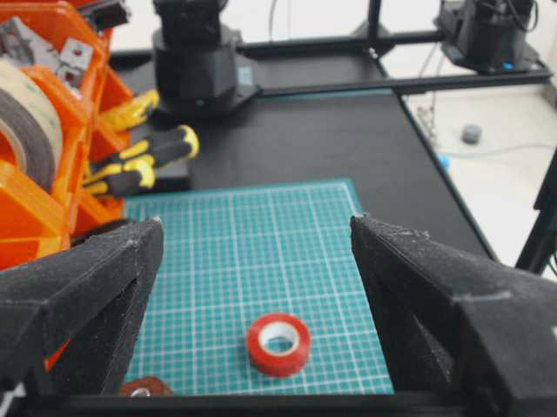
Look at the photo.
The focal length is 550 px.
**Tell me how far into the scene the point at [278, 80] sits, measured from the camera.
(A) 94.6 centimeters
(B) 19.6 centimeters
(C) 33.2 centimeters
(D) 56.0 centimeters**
A

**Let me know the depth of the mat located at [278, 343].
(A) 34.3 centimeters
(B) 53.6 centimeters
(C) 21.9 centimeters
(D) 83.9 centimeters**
B

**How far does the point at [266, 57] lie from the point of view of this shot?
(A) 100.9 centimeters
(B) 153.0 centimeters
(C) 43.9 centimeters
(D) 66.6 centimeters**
A

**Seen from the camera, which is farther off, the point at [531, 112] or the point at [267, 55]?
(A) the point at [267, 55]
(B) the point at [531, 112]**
B

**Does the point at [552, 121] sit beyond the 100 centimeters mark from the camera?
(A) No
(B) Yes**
B

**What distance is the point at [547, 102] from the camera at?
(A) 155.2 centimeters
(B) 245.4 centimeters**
B

